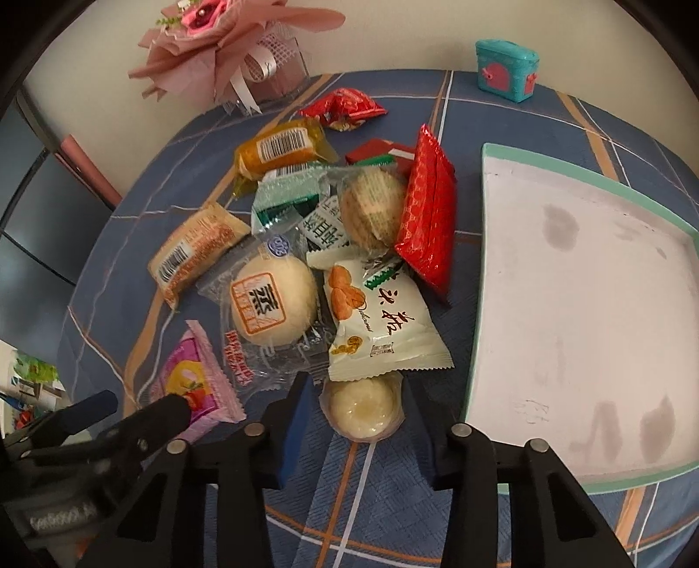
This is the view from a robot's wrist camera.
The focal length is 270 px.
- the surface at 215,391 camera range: 4.9 inches.
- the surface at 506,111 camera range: 8.8 inches.
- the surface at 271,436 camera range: 3.0 inches.
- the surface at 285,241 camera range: 6.0 inches.
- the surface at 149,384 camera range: 7.2 inches.
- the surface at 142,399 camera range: 7.1 inches.
